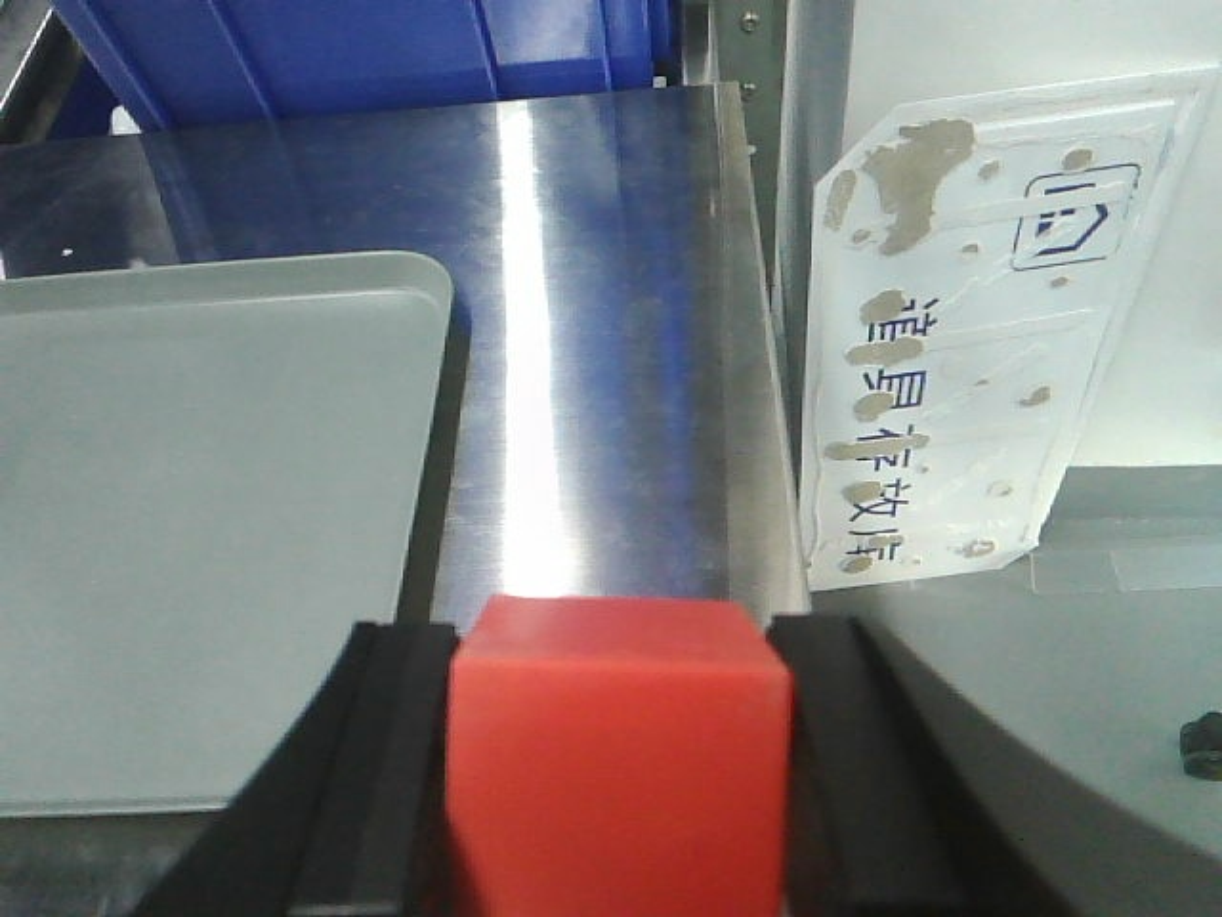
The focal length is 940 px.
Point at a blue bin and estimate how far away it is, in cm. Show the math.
Pixel: (184, 62)
Edges: (96, 64), (652, 64)
Apparent span = 652 − 96 = 556 px
Real span ≈ 31.4 cm
Depth = focal length × real span ÷ apparent span = 940 × 31.4 ÷ 556 = 53.1 cm
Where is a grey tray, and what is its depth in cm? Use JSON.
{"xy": [214, 425], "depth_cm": 38.5}
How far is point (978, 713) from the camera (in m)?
0.090
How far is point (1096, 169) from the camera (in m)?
0.780
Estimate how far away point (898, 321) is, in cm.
87.8
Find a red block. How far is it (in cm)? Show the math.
Pixel: (617, 755)
Edges: (447, 756), (785, 756)
Apparent span = 785 − 447 = 338 px
Real span ≈ 3.2 cm
Depth = focal length × real span ÷ apparent span = 940 × 3.2 ÷ 338 = 8.9 cm
